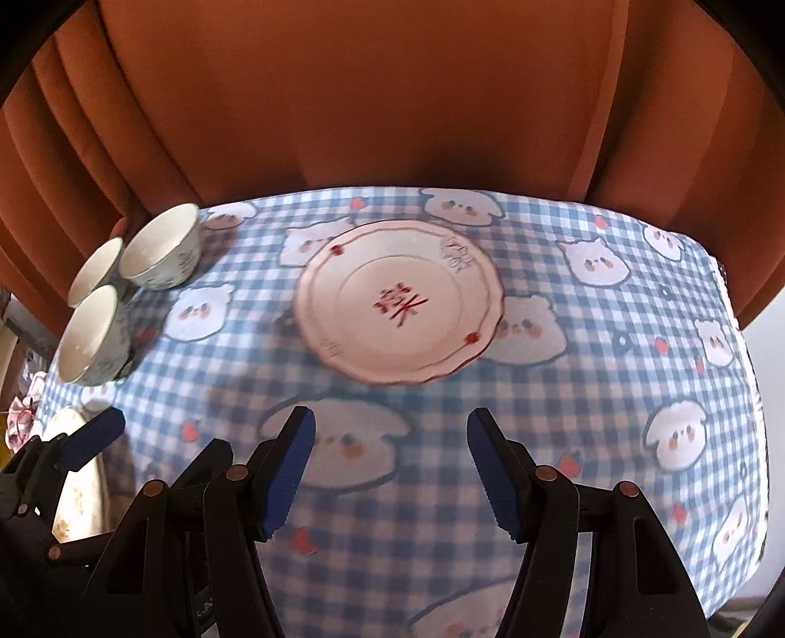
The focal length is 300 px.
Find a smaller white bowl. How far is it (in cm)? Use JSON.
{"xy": [170, 266], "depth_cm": 25.9}
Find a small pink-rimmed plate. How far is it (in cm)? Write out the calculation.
Pixel: (396, 300)
Edges: (293, 303), (503, 300)
Size in pixels = √((503 - 293)² + (303 - 300)²) = 210 px
Real size ≈ 17.5 cm
Distance = focal length · real size / size in pixels = 300 · 17.5 / 210 = 25.0 cm
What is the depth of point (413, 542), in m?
0.18
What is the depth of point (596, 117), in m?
0.22
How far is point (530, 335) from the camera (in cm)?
25.6
